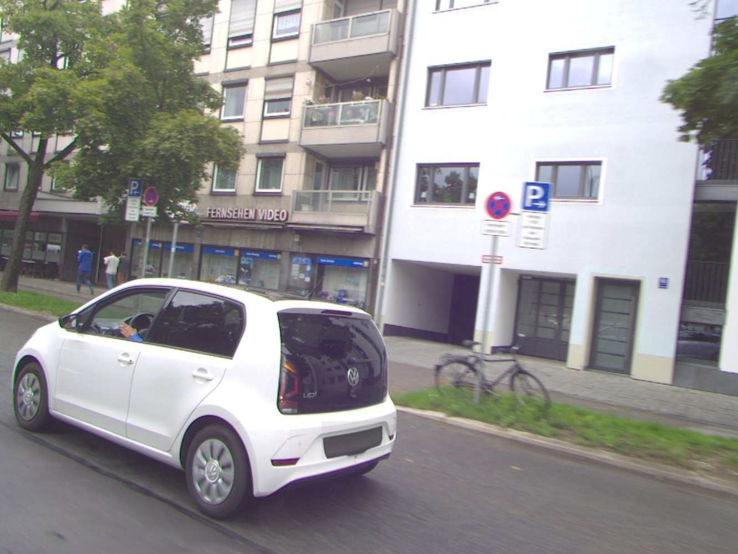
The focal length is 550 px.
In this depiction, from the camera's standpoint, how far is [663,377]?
41.3 feet

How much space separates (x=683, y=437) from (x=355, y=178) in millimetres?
15723

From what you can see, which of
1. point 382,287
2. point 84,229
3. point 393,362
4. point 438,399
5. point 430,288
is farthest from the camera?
point 84,229

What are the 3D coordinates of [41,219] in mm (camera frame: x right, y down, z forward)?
(-16245, -2740, 28857)

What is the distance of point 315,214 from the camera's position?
1854cm

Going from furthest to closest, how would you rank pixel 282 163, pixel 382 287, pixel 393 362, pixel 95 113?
pixel 282 163 > pixel 382 287 > pixel 95 113 > pixel 393 362

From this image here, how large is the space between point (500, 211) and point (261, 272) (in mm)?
14144

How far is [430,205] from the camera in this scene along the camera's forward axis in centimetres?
1649

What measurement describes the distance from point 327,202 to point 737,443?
51.4ft

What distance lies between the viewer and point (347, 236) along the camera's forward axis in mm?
18153

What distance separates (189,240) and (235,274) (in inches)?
103

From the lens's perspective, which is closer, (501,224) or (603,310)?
(501,224)

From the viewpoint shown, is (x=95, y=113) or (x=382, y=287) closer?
(x=95, y=113)

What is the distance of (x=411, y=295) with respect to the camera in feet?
60.0

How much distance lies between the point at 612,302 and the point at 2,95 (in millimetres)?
17475

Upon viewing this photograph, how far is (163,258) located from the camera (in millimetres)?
23292

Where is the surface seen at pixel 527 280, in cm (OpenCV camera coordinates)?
(488, 9, 1657)

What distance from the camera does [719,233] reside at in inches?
688

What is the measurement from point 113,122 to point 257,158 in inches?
321

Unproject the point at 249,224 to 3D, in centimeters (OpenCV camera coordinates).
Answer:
(-429, -181, 2031)

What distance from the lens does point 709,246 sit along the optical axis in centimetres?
1759

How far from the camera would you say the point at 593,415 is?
773cm

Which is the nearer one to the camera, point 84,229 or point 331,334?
point 331,334
